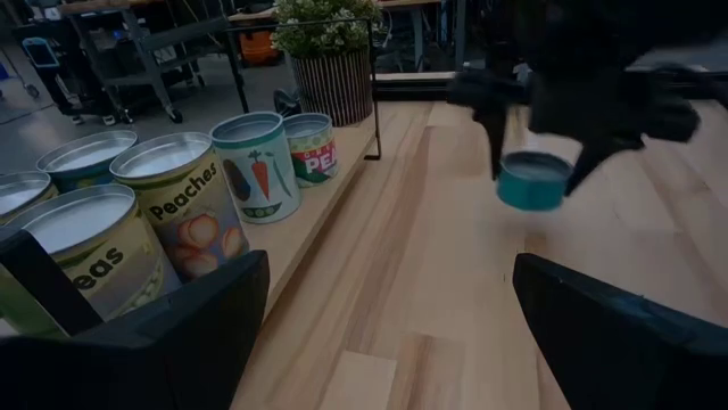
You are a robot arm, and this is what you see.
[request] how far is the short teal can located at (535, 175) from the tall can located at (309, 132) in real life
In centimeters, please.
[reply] 22.2 cm
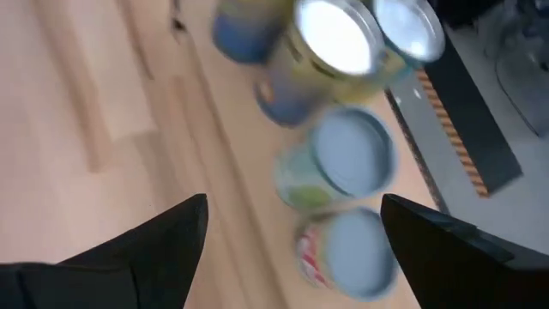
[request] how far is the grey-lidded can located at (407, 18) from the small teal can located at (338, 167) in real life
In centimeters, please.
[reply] 13.7 cm
